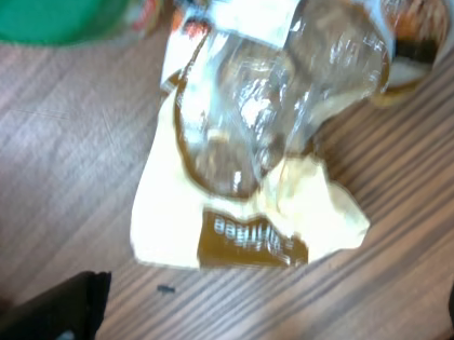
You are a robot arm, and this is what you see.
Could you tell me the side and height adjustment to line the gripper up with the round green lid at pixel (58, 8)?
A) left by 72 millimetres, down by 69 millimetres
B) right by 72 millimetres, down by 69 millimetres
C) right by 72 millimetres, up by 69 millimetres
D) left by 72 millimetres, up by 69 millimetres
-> D)
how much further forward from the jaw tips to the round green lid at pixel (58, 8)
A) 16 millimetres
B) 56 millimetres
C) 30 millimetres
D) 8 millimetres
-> B)
